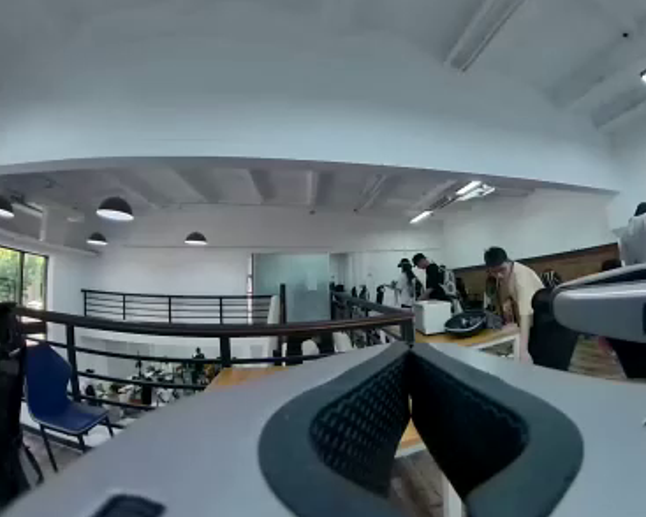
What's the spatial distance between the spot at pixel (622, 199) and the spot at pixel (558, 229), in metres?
1.378 m

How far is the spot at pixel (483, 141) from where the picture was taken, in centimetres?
201.5 cm

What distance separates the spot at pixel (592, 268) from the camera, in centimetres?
287.5 cm

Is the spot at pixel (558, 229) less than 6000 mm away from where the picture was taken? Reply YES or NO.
YES

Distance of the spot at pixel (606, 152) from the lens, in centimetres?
212.7 cm

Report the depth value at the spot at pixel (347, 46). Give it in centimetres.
201.9 cm

